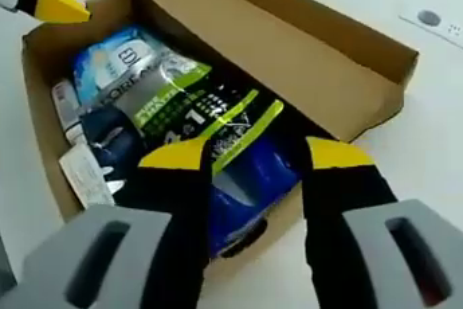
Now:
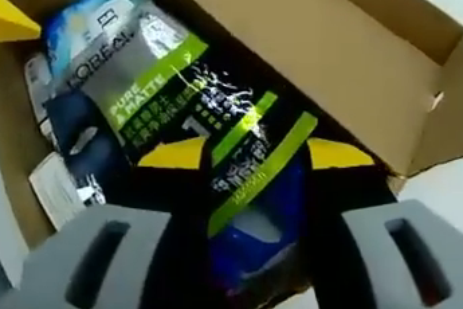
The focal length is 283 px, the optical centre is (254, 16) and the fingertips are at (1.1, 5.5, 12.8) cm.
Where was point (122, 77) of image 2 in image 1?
[146, 93]
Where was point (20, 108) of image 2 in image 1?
[51, 116]
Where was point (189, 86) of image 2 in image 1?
[195, 93]
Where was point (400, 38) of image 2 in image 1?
[363, 66]
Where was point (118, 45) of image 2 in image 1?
[144, 74]
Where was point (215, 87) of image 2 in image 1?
[212, 93]
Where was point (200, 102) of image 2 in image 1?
[201, 101]
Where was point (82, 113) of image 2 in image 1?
[112, 119]
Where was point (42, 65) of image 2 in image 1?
[68, 88]
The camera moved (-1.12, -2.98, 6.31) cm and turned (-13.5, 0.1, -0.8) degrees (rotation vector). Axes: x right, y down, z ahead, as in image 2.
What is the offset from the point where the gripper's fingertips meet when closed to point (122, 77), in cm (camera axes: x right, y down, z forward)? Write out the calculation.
Match in image 1: (146, 93)
Lens distortion: large, but it mostly cancels out here
Without the rotation = (146, 93) rotated by (13.5, -0.1, 0.8) degrees = (149, 23)
Parallax in y = 23 - 77 = -54 px
Pixels from centre = 23 - 16 = 7 px
Depth = (focal length * move down - pixels from centre * move ahead) / parallax = (283 * (-2.98) - 7 * 6.31) / (-54) = (-843.34 - 44.17) / (-54) = -887.51 / (-54) = 16.4 cm
Right of the camera ~ -8.4 cm
Down from the camera ~ 3.9 cm
Offset = (right, down, depth) - fingertips = (-8.4, 3.9, 16.4) - (1.1, 5.5, 12.8) = (-9.5, -1.6, 3.6) cm
If I closed now, would that point be between the fingertips? no
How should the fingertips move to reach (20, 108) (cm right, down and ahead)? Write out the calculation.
Match in image 1: (51, 116)
Lens distortion: large, but it mostly cancels out here
Without the rotation = (51, 116) rotated by (13.5, -0.1, 0.8) degrees = (60, 43)
Parallax in y = 43 - 108 = -65 px
Pixels from centre = 43 - 16 = 27 px
Depth = (focal length * move down - pixels from centre * move ahead) / parallax = (283 * (-2.98) - 27 * 6.31) / (-65) = (-843.34 - 170.37) / (-65) = -1013.71 / (-65) = 15.6 cm
Right of the camera ~ -18.2 cm
Down from the camera ~ 7.1 cm
Offset = (right, down, depth) - fingertips = (-18.2, 7.1, 15.6) - (1.1, 5.5, 12.8) = (-19.3, 1.6, 2.8) cm
If I closed now, would that point be between the fingertips? no
